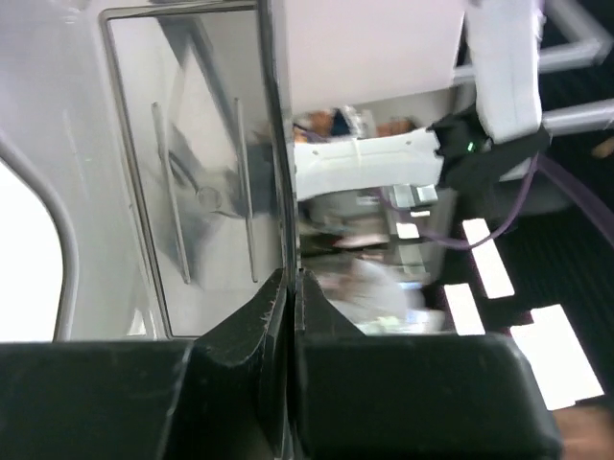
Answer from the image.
**Can you tell how far the spot at (433, 40) is from the camera? (in meters)**
It's about 0.755 metres away.

**From the camera's point of view, which is nearer: the spot at (202, 139) or the spot at (521, 161)?**
The spot at (202, 139) is closer.

**Where along the depth axis is the spot at (85, 103), counting from the camera? (in meters)**
0.239 metres from the camera.

